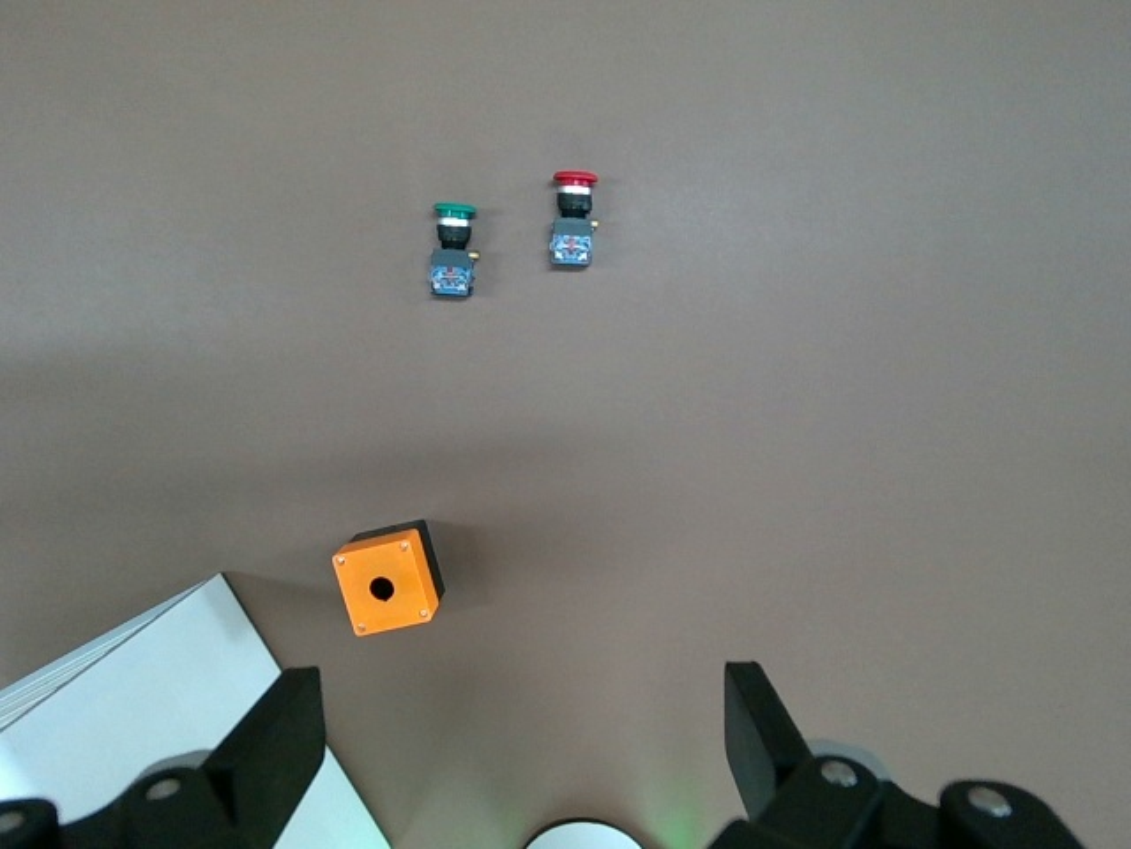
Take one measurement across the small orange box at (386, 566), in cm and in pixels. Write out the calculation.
Actual size ≈ 8.8 cm
Edge pixels: (376, 531), (403, 626)
Size in the image = √((403 - 376)² + (626 - 531)²) = 99 px
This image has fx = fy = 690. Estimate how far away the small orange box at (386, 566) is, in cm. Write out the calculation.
Distance from the camera = focal length × actual size / size in the image = 690 × 8.8 / 99 = 61.3 cm
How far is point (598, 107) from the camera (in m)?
0.59
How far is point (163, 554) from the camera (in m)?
0.67
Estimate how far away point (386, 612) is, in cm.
60.6
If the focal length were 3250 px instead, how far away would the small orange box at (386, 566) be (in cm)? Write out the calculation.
Distance from the camera = focal length × actual size / size in the image = 3250 × 8.8 / 99 = 288.9 cm
